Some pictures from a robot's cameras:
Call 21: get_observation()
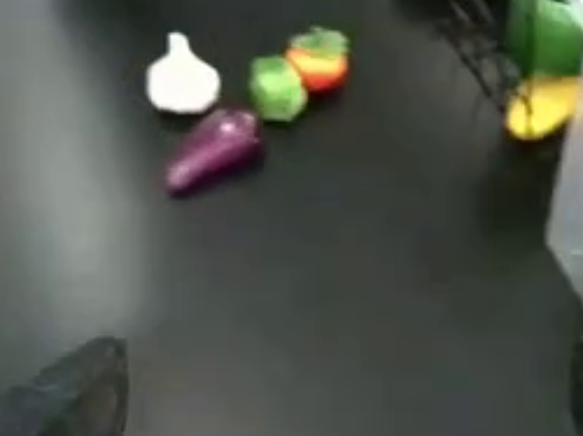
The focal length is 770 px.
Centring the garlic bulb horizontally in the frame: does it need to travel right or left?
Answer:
right
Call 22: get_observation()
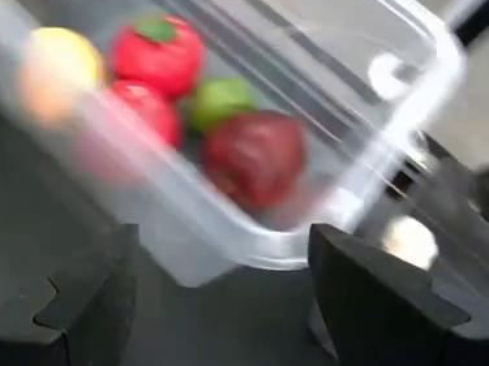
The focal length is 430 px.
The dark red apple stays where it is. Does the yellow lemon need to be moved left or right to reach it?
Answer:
right
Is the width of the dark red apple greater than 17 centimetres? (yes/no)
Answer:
No.
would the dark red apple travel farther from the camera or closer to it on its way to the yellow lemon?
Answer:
closer
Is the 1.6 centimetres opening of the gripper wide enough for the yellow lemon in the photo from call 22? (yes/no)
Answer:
No.
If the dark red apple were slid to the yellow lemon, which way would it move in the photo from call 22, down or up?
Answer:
up
